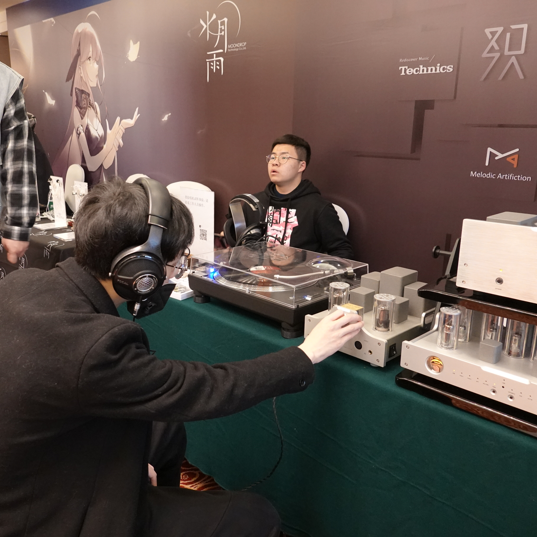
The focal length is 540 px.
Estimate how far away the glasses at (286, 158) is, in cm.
265.3
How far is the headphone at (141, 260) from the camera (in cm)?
104.3
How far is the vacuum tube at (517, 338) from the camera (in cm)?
110.7
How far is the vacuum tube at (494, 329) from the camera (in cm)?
114.3
